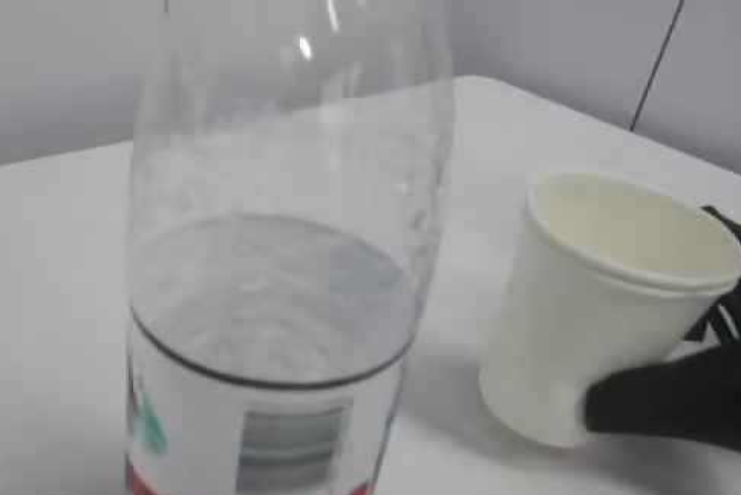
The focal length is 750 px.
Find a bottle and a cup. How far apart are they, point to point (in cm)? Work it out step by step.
Bottle: pixel (265, 322), depth: about 14.4 cm
Cup: pixel (620, 267), depth: about 27.0 cm
Gap across the image: about 11.8 cm
Depth gap = 27.0 - 14.4 = 12.6 cm
Total distance = sqrt(gap across the image^2 + depth gap^2) = sqrt(11.8^2 + 12.6^2) = 17.3 cm
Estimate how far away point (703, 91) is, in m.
0.851
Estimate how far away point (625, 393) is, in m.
0.304
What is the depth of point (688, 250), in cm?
31.1
